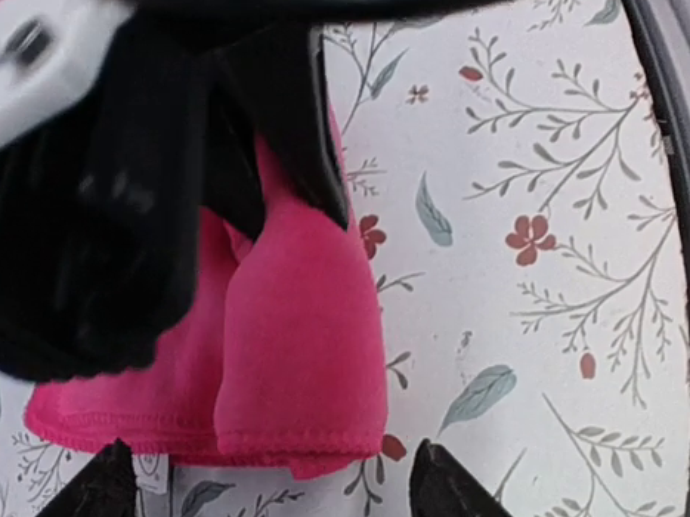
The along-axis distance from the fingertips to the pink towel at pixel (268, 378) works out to 0.033 m.
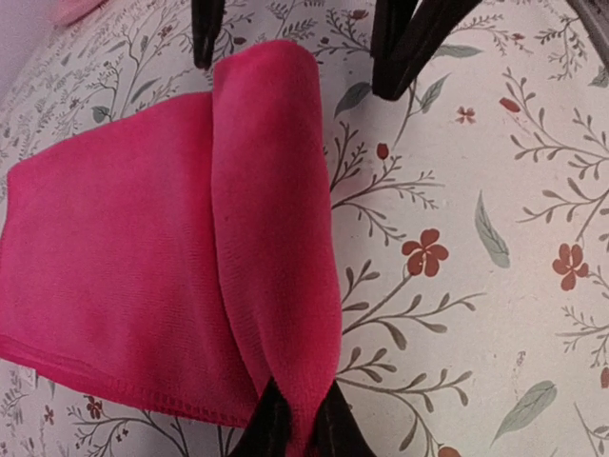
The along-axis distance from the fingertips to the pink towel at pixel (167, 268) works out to 0.045 m.
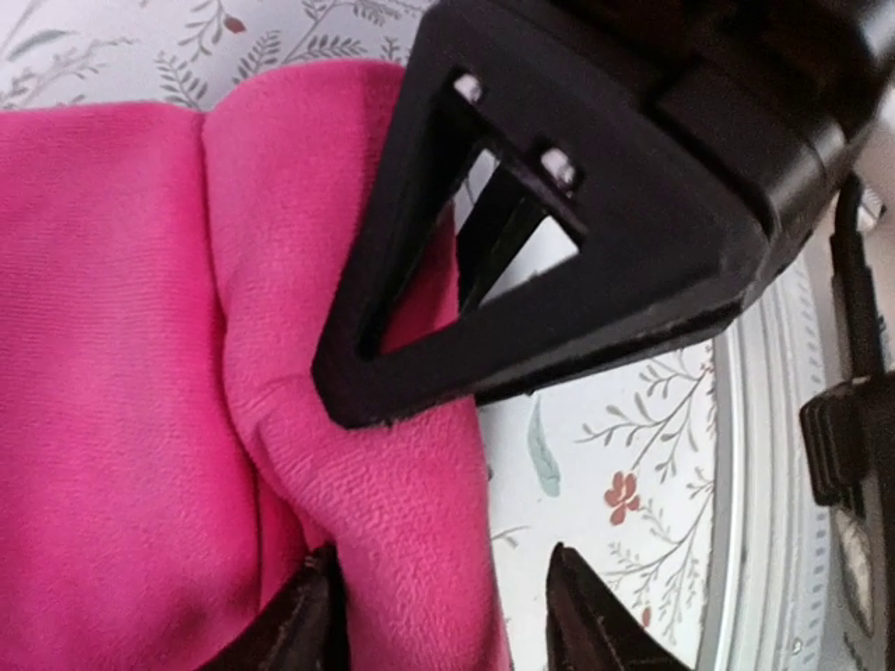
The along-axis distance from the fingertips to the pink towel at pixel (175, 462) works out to 0.006 m.
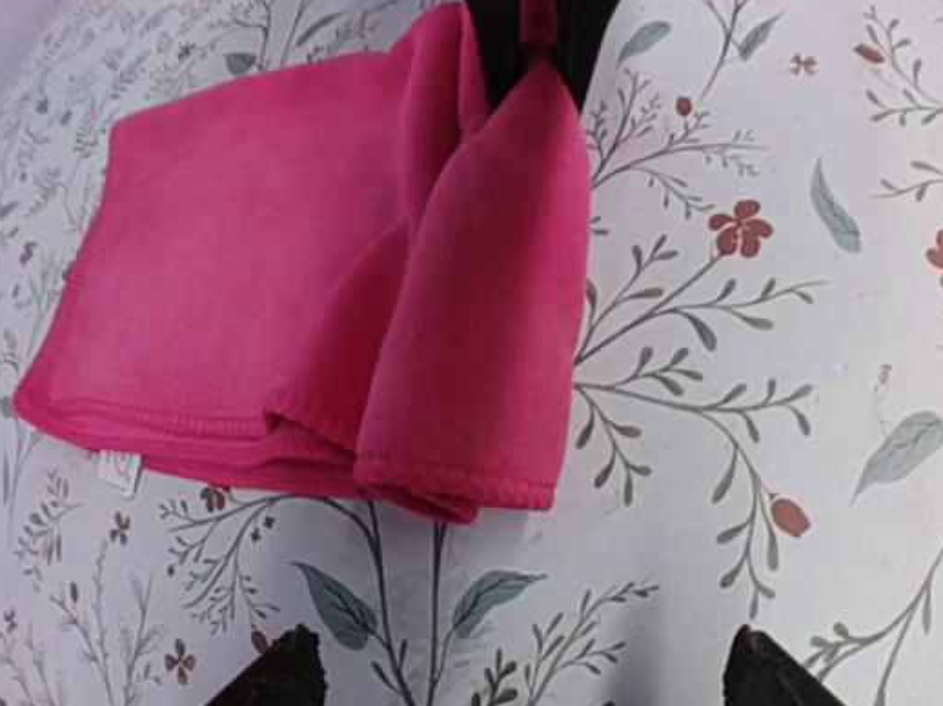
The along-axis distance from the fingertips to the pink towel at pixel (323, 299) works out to 0.102 m.
